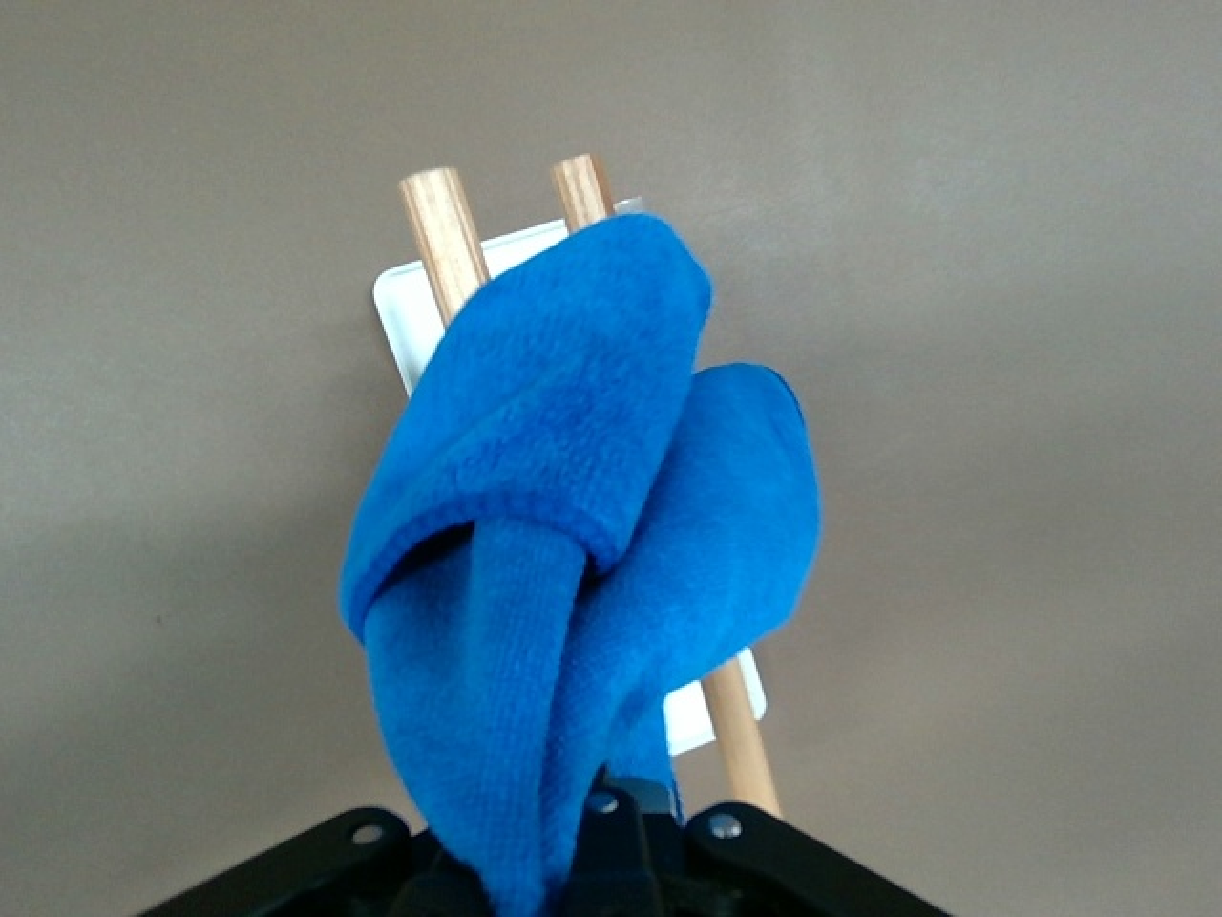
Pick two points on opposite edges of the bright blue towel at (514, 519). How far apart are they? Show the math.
Physical size: about 7.3 cm
Edges: (395, 433), (715, 665)
Size in the image = sqrt((715 - 395)^2 + (665 - 433)^2) = 395 px
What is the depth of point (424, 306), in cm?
30.0
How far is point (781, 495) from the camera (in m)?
0.162
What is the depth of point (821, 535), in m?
0.346
